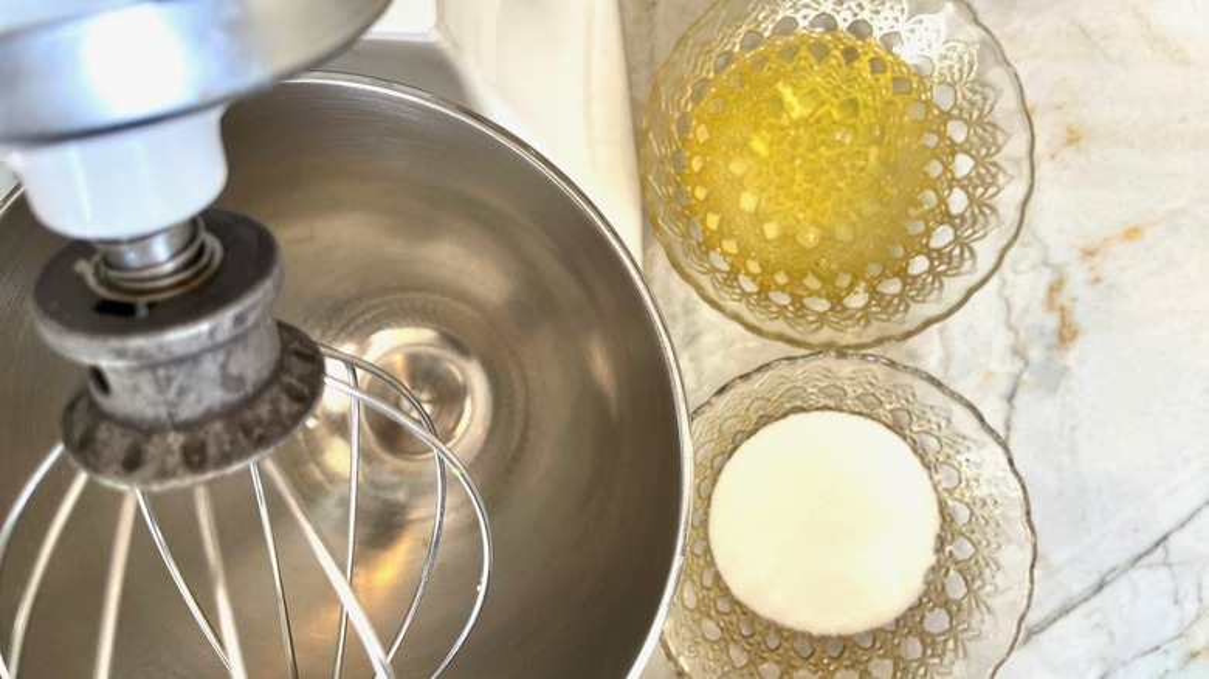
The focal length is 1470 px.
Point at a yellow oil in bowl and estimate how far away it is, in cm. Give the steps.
Position in the image: (816, 165)
Edge pixels: (754, 292), (874, 41)
Apparent size = sqrt((874 - 754)**2 + (292 - 41)**2) = 278 px
Real size ~ 9.3 cm
Depth = focal length * real size / apparent size = 1470 * 9.3 / 278 = 49.2 cm
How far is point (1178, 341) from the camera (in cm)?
49.6
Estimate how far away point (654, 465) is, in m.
0.397
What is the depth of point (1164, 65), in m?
0.484
